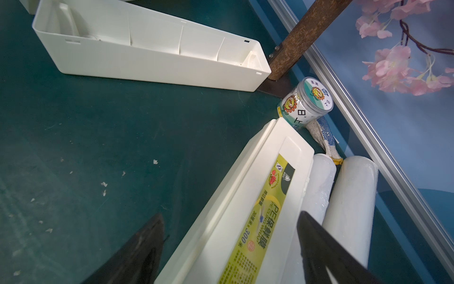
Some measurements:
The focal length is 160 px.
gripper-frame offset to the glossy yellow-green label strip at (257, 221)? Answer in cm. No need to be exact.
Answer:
right by 3 centimeters, down by 6 centimeters and forward by 5 centimeters
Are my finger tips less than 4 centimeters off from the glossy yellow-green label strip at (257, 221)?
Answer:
no
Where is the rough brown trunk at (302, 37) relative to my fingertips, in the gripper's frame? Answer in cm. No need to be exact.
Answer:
right by 15 centimeters, up by 11 centimeters and forward by 32 centimeters
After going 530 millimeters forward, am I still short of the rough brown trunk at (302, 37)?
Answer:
no
